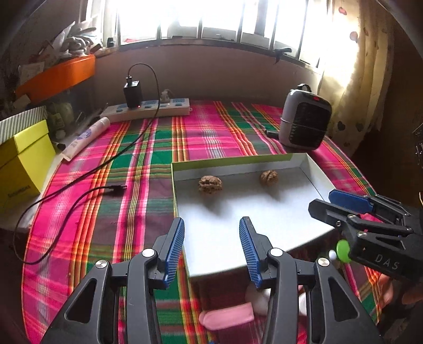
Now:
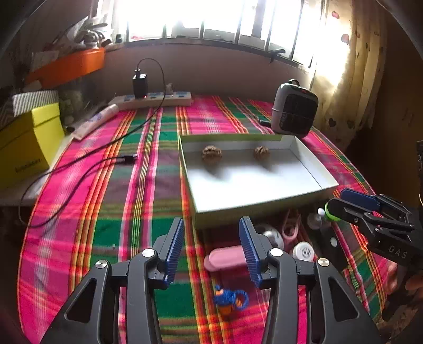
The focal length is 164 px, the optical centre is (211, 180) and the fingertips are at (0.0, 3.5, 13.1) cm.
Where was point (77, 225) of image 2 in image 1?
[69, 267]
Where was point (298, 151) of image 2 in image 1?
[309, 172]
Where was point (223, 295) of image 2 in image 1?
out of view
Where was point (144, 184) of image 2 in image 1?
[133, 224]
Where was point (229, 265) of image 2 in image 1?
[225, 326]
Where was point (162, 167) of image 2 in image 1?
[153, 201]
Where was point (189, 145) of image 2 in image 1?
[184, 172]
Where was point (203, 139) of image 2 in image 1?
[200, 165]
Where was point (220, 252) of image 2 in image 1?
[215, 315]
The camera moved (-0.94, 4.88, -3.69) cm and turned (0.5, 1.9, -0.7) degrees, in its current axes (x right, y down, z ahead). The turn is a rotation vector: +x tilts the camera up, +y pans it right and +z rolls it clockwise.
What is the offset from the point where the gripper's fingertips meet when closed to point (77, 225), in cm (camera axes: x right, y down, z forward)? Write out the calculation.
Match in image 1: (69, 267)
Lens distortion: too large to triangulate
Estimated depth: about 15.0 cm
Right of the camera: about -17.1 cm
Down from the camera: about 5.8 cm
Offset = (right, down, depth) - fingertips = (-17.1, 5.8, 15.0) - (0.0, 3.5, 13.1) = (-17.1, 2.3, 1.9) cm
Between the fingers? no
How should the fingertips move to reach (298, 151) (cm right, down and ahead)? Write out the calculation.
Match in image 1: (309, 172)
Lens distortion: too large to triangulate
Estimated depth: about 30.4 cm
Right of the camera: about 18.1 cm
Down from the camera: about -6.0 cm
Offset = (right, down, depth) - fingertips = (18.1, -6.0, 30.4) - (0.0, 3.5, 13.1) = (18.1, -9.5, 17.3) cm
Between the fingers? no
